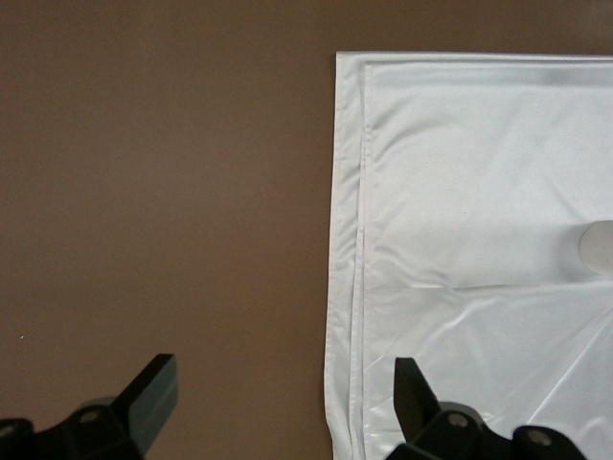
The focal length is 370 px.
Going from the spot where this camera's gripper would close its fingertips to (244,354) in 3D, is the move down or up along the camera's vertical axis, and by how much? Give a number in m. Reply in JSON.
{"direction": "down", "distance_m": 0.138}

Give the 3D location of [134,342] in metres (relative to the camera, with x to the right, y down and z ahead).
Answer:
(-0.293, 0.182, 0.619)

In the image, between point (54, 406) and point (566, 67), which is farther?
point (54, 406)

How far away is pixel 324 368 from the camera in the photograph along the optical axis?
62.0 cm

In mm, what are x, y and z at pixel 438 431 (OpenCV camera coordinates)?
(35, 54, 100)

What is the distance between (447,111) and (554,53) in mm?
183

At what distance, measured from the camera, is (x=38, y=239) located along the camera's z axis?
60.2 cm

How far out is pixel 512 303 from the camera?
606 millimetres

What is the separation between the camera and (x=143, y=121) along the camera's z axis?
58.2 cm

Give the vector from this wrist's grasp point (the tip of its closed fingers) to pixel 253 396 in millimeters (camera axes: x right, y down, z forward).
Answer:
(-85, 213, 463)

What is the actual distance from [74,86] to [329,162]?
1.375ft

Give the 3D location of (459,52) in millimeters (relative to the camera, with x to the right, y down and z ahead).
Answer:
(231, -280, 568)

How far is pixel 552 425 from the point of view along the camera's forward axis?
626 mm

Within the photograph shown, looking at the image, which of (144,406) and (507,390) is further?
(507,390)

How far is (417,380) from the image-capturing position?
12.9cm

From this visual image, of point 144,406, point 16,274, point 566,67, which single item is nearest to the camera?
point 144,406

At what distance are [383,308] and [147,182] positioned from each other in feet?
1.419

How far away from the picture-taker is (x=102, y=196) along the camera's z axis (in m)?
0.595

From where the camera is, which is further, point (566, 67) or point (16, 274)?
point (16, 274)

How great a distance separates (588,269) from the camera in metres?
0.600

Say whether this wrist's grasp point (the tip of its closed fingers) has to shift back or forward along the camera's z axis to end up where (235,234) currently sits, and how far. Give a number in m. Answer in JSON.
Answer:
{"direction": "forward", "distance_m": 0.435}

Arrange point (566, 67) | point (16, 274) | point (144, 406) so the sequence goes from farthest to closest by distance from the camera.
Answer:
point (16, 274) → point (566, 67) → point (144, 406)

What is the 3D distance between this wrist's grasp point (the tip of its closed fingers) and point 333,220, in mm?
441

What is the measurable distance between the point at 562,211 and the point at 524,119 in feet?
0.525

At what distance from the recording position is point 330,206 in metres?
0.593

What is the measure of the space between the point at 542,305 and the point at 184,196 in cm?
61.1

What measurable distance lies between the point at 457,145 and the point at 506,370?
38.3 cm
